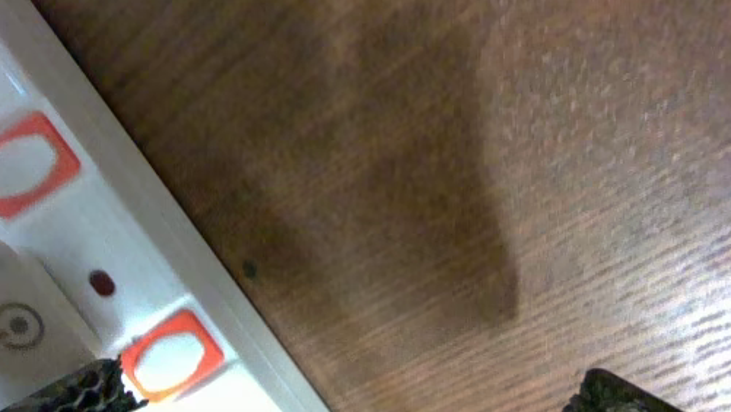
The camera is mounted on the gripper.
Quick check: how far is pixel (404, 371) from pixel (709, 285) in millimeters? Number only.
74
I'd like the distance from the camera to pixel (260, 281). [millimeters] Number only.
127
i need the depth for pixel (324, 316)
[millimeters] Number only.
126
